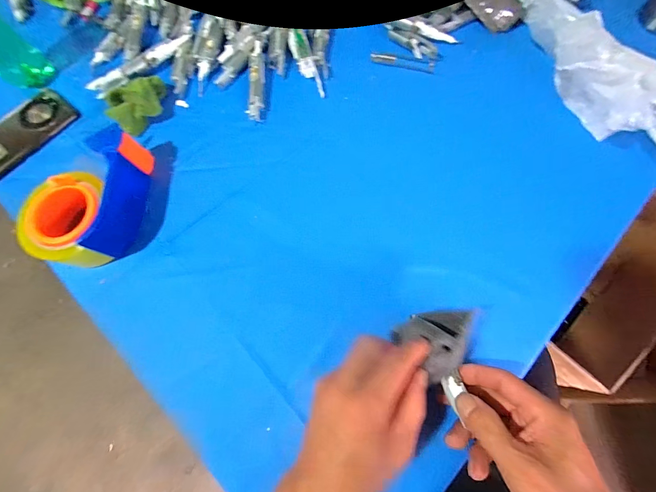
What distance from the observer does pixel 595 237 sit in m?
0.358

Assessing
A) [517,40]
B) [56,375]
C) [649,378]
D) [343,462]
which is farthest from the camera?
[56,375]

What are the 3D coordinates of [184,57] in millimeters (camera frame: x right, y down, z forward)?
(-207, -274, 421)

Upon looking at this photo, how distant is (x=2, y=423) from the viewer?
973mm

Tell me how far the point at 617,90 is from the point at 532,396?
35.1 cm

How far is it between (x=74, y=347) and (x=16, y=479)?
373 millimetres

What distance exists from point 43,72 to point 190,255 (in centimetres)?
37.6

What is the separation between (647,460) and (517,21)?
121.1cm

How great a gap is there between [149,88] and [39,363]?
1.148 m

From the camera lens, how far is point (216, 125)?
40.2 centimetres

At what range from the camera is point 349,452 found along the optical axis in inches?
7.81

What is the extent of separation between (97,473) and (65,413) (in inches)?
13.19

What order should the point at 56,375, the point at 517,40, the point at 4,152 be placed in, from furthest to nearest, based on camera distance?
the point at 56,375
the point at 517,40
the point at 4,152

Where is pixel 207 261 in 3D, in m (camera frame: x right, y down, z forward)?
(-0.147, 0.019, 0.354)

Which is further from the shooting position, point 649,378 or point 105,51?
point 649,378

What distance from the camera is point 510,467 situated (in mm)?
217

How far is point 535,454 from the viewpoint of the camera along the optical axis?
214mm

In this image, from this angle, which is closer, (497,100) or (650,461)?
(497,100)

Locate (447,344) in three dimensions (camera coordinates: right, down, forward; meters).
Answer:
(0.107, 0.088, 0.260)

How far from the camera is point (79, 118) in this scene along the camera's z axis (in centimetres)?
40.2

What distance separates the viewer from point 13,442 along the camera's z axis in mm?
981

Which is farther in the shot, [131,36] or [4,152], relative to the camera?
[131,36]

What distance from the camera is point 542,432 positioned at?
8.83 inches
